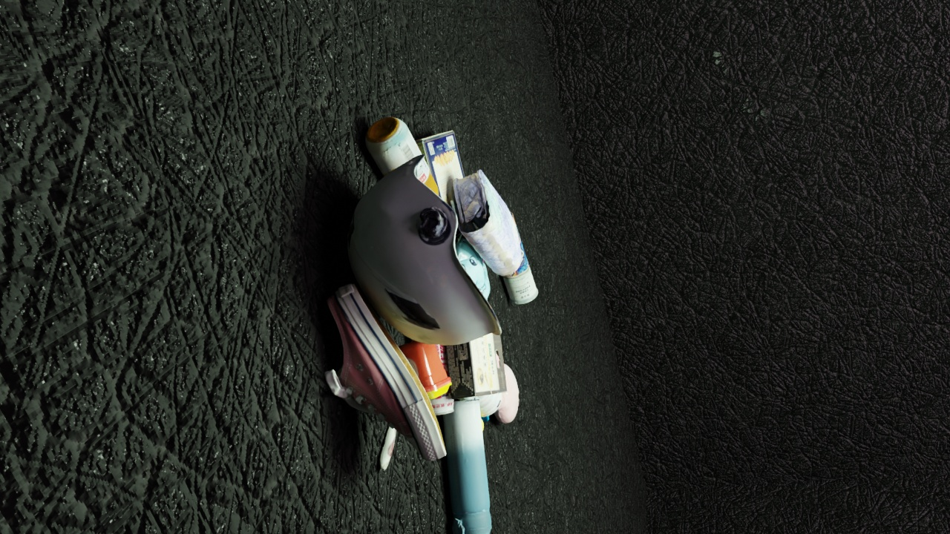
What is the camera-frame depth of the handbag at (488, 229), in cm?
124.1
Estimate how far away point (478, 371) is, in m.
1.046
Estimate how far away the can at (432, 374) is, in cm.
104.2
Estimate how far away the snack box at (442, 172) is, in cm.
123.2
